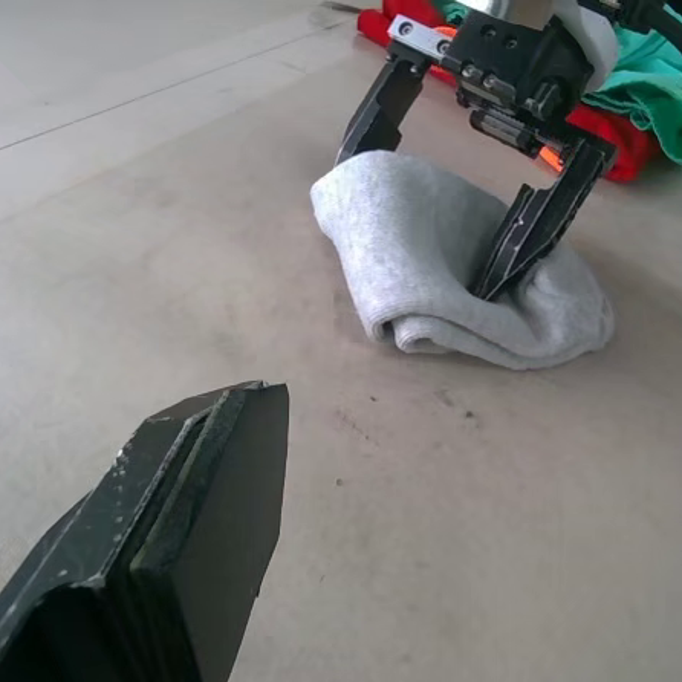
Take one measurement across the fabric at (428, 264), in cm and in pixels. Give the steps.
Actual size ≈ 12.2 cm
Endpoints: (313, 207), (596, 349)
Apparent size = √((596 − 313)² + (349 − 207)²) = 317 px
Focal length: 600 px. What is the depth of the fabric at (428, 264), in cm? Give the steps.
Distance from the camera = focal length × actual size / apparent size = 600 × 12.2 / 317 = 23.1 cm
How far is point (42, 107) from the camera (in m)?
0.247
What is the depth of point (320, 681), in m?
0.136
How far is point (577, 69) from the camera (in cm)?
21.6
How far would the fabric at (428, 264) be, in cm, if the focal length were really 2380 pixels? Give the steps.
Distance from the camera = focal length × actual size / apparent size = 2380 × 12.2 / 317 = 91.6 cm
